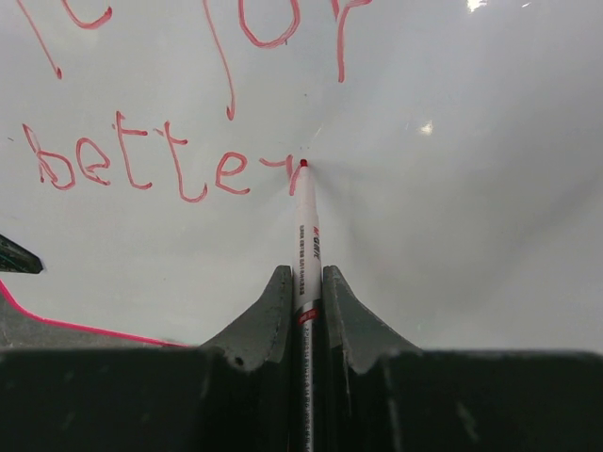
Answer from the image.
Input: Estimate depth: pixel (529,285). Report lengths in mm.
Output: 211 mm
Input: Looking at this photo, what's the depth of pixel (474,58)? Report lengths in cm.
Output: 14.2 cm
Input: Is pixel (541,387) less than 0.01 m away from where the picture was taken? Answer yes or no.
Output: no
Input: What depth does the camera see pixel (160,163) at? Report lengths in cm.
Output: 19.8 cm
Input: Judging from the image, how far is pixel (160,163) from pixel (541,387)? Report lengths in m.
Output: 0.193 m
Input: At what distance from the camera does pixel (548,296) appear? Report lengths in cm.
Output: 21.4 cm
